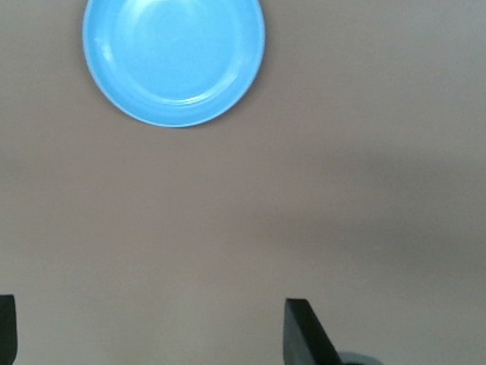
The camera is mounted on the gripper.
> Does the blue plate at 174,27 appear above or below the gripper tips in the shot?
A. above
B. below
A. above
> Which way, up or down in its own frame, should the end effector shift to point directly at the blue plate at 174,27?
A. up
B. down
A. up
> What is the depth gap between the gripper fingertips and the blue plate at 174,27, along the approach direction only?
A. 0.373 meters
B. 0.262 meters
A. 0.373 meters
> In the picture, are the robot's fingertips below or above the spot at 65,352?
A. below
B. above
B. above
